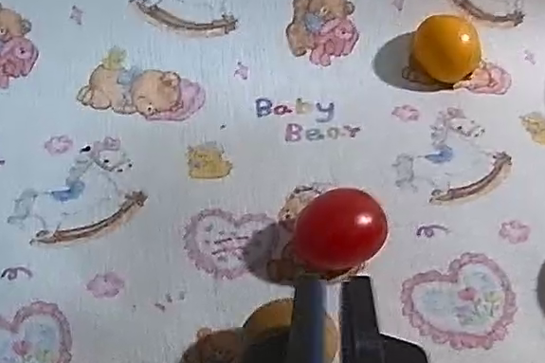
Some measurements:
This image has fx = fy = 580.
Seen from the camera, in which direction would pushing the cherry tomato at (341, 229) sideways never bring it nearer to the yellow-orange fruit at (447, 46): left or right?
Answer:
left
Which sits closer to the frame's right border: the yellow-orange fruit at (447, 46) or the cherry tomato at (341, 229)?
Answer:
the yellow-orange fruit
